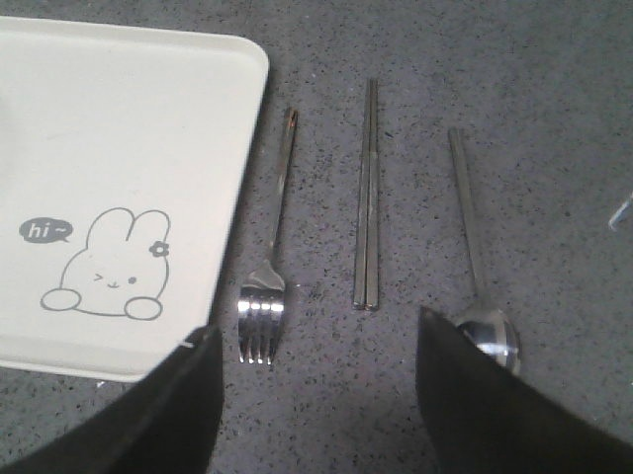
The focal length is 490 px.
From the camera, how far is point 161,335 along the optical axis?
0.858ft

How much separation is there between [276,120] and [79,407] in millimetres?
215

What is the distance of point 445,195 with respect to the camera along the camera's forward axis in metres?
0.31

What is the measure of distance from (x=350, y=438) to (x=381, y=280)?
86 millimetres

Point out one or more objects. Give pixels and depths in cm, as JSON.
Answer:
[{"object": "fork", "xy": [269, 259], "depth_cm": 28.8}, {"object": "chopsticks", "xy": [367, 197], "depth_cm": 31.1}, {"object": "spoon", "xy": [476, 261], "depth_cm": 28.7}]

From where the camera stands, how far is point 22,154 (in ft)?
1.08

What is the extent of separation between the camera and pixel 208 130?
342 millimetres

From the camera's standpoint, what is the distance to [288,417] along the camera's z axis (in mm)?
241

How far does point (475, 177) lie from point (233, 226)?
16.0 cm

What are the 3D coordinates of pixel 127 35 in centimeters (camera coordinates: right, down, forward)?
(-14.8, -15.1, 38.9)

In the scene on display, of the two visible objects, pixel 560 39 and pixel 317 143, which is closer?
pixel 317 143

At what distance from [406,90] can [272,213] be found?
0.15 metres

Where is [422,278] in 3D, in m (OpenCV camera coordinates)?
(0.063, 0.031, 0.281)

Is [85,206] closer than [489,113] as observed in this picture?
Yes

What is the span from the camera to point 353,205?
1.014ft

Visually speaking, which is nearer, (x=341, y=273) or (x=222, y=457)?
(x=222, y=457)

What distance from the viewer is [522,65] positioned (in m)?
0.38

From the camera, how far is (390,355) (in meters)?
0.26
